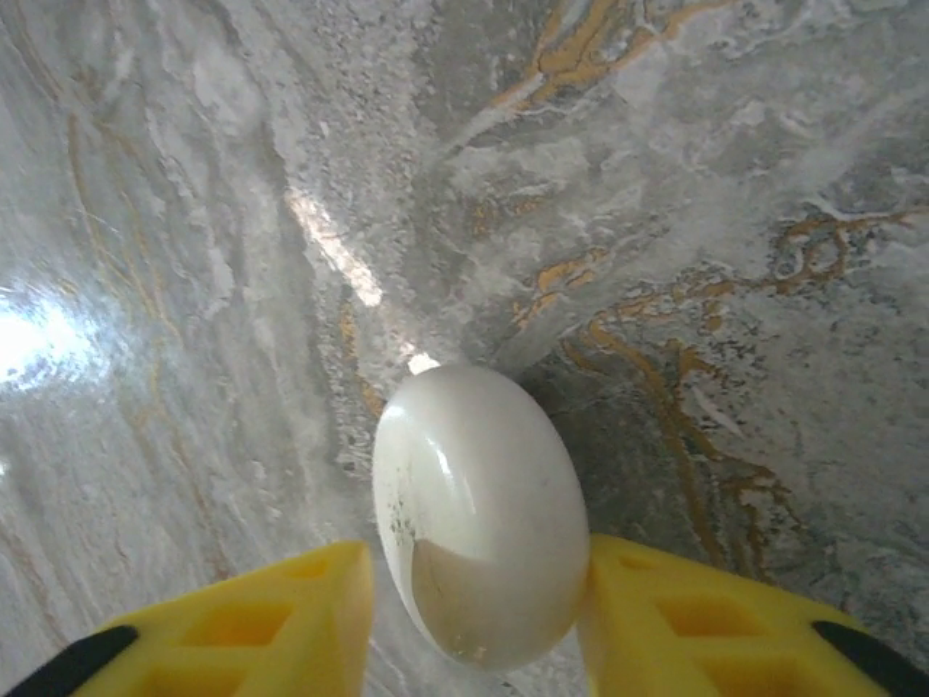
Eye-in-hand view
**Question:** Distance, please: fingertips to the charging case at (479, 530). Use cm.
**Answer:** 2 centimetres, roughly.

